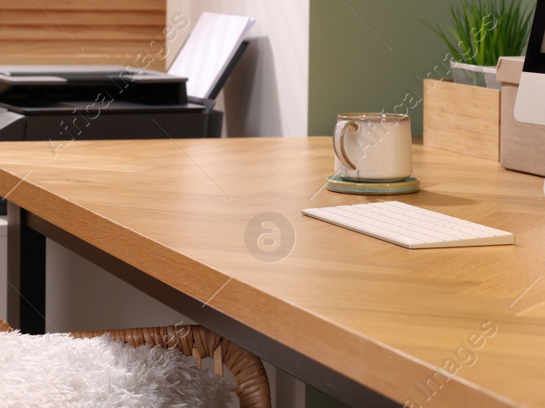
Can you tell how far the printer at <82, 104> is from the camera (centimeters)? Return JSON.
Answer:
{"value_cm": 300.5}
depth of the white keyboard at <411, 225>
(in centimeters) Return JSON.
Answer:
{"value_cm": 208.3}
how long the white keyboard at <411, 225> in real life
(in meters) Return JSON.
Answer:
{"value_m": 0.241}
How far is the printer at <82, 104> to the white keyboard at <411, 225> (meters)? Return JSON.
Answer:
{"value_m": 1.078}
